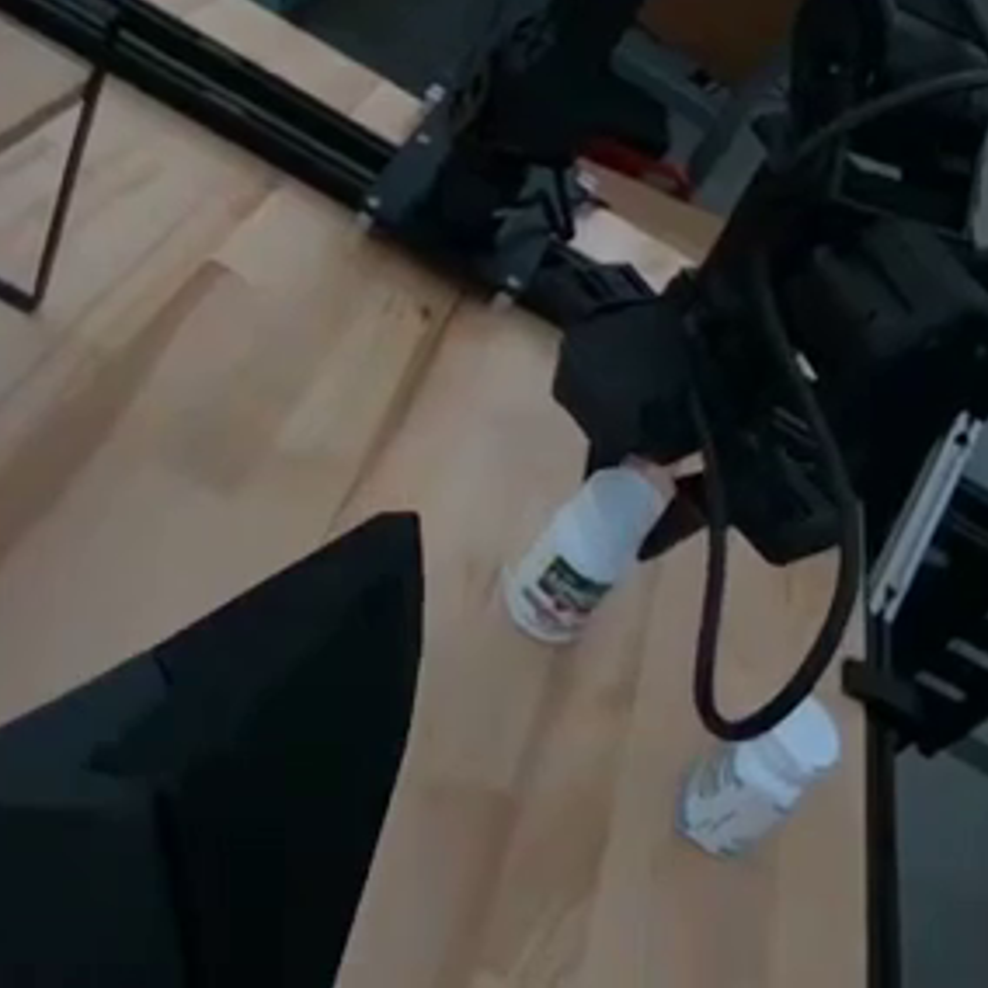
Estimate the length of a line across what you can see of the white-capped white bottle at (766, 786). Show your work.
Real span ≈ 3.8 cm
Endpoints: (734, 746), (786, 811)
Span in pixels = √((786 - 734)² + (811 - 746)²) = 83 px
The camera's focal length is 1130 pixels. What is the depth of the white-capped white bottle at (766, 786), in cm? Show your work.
Distance = focal length · real span / span in pixels = 1130 · 3.8 / 83 = 51.7 cm
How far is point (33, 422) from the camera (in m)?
0.533
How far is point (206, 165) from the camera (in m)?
0.728
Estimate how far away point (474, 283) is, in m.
0.784
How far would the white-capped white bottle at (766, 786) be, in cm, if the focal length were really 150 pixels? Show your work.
Distance = focal length · real span / span in pixels = 150 · 3.8 / 83 = 6.9 cm
